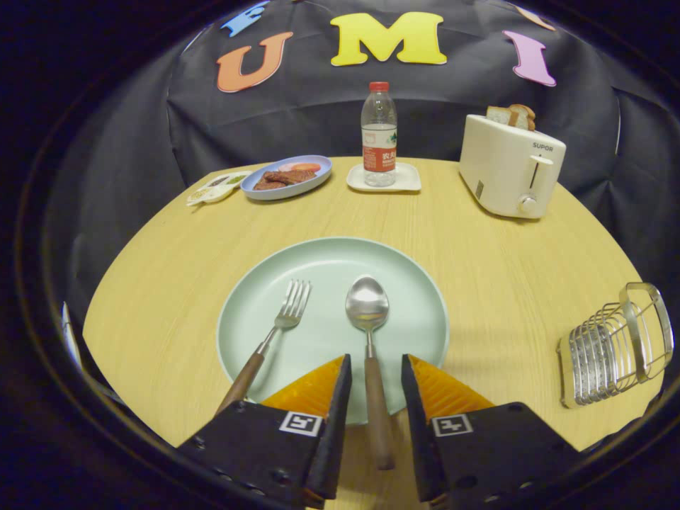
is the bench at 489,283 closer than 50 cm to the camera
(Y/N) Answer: Y
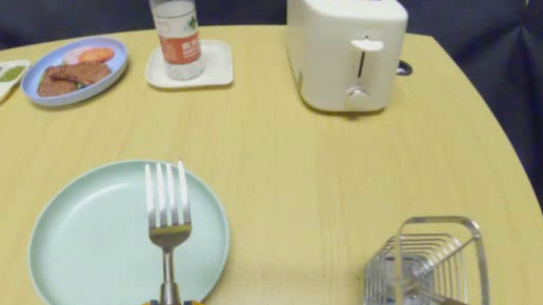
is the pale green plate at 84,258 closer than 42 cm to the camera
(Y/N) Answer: Y
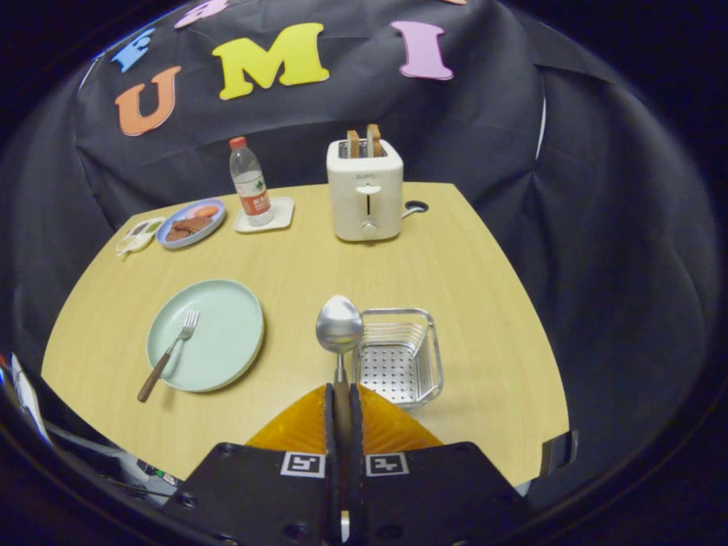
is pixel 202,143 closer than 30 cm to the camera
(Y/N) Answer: N
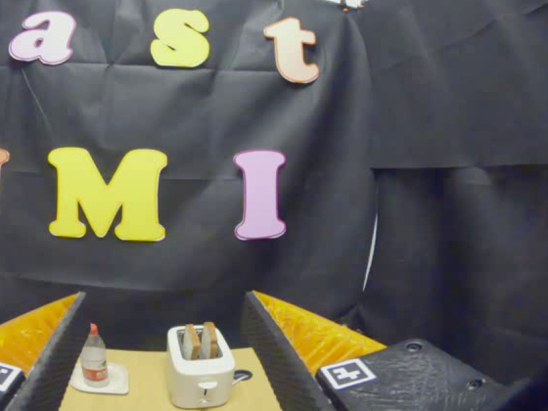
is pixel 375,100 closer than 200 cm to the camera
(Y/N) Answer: Y
